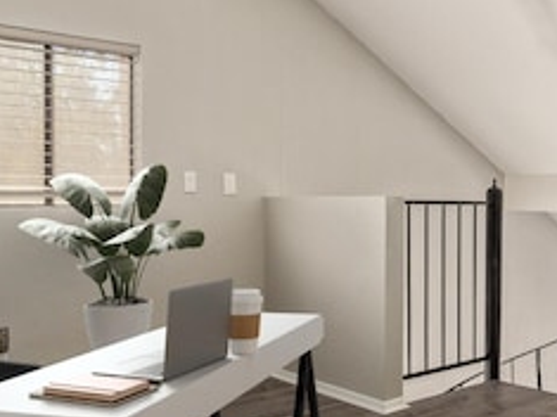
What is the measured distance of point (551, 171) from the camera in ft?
19.2

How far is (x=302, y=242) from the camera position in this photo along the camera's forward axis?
459cm

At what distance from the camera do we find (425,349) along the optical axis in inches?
213

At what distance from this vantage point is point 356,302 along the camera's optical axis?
413 cm

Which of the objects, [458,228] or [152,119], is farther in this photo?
[458,228]

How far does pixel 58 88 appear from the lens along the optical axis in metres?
4.23

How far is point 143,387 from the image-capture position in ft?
5.62

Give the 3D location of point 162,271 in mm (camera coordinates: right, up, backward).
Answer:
(-679, -376, -4537)

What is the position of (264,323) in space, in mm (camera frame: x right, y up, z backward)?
(-39, -400, -2594)

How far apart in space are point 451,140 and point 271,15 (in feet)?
6.37

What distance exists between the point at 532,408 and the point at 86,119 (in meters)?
2.96

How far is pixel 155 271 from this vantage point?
4518mm

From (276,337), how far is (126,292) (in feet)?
5.82

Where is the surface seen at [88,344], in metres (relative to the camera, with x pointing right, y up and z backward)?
(-1.03, -0.75, -4.21)

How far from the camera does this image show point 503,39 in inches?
183

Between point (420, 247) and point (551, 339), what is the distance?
5.43ft

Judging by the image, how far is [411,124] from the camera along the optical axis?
5.79 meters

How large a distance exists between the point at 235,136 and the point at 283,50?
0.75 m

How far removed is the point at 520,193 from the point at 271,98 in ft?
8.20

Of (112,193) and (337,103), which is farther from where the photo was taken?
(337,103)

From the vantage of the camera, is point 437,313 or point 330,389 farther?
point 437,313
